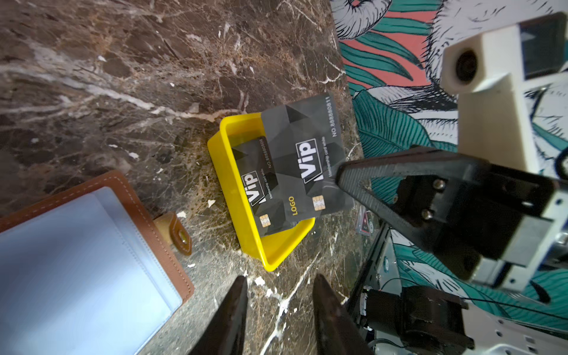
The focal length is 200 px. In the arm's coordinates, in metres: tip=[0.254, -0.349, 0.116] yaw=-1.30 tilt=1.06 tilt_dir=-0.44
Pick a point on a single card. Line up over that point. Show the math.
Single card: pixel (307, 153)
Going straight down, the gripper lands at: (181, 263)
Error right in the image: about 0.045 m
Error up in the image: about 0.075 m
Image right, in the arm's axes = (cos(yaw), sin(yaw)) = (cos(-1.30), sin(-1.30)) = (0.267, -0.964)
Image up, in the arm's axes = (-sin(yaw), cos(yaw)) = (0.964, 0.267)
Move = error right * image right + error up * image up = 0.045 * (0.267, -0.964) + 0.075 * (0.964, 0.267) = (0.084, -0.023) m
New position = tip + move = (0.254, -0.349) + (0.084, -0.023) = (0.338, -0.372) m
Length of the move = sqrt(0.084^2 + (-0.023)^2) = 0.087 m
Lined up to begin with (within 0.02 m)? 0.087 >= 0.02, so no
